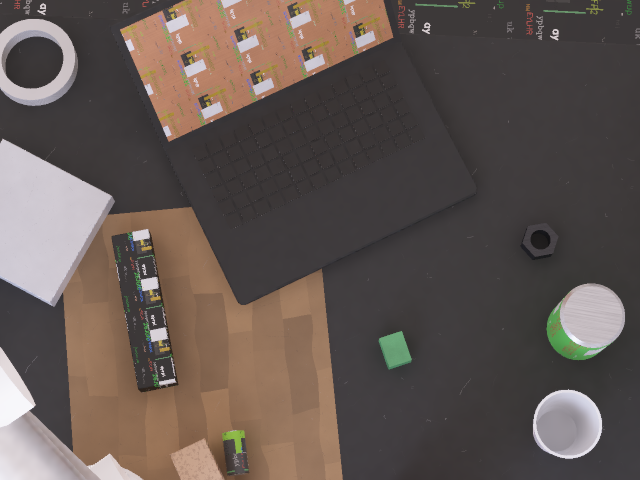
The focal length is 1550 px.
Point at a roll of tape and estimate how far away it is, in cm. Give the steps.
Position in the image: (62, 78)
Edge pixels: (39, 19), (39, 105)
Span in the image = 105 − 19 = 86 px
True span ≈ 10.8 cm
Depth = focal length × true span ÷ span in the image = 1550 × 10.8 ÷ 86 = 194.7 cm
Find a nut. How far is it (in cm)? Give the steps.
Position in the image: (546, 233)
Edge pixels: (533, 259), (545, 223)
Span in the image = √((545 − 533)² + (259 − 223)²) = 38 px
True span ≈ 4.6 cm
Depth = focal length × true span ÷ span in the image = 1550 × 4.6 ÷ 38 = 187.6 cm
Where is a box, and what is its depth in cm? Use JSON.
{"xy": [44, 222], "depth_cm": 185.1}
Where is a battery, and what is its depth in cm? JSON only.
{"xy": [235, 453], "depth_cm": 179.8}
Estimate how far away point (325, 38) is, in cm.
187.4
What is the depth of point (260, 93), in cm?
189.0
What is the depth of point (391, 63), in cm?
191.4
